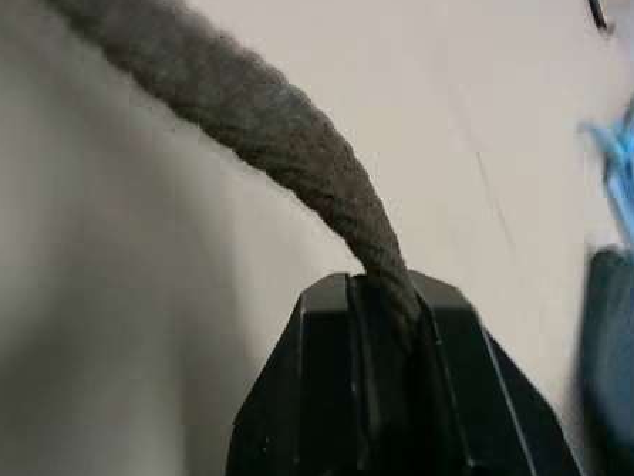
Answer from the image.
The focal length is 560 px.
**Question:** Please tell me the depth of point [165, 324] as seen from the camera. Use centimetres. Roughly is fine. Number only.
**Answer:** 9

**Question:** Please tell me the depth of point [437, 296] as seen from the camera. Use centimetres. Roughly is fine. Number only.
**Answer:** 7

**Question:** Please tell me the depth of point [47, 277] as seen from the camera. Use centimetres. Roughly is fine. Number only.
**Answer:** 8

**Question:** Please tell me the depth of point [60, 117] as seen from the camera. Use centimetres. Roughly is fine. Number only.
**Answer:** 9

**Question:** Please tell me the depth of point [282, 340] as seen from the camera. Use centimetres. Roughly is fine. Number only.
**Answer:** 7

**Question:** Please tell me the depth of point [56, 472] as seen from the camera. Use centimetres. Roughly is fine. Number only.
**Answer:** 8

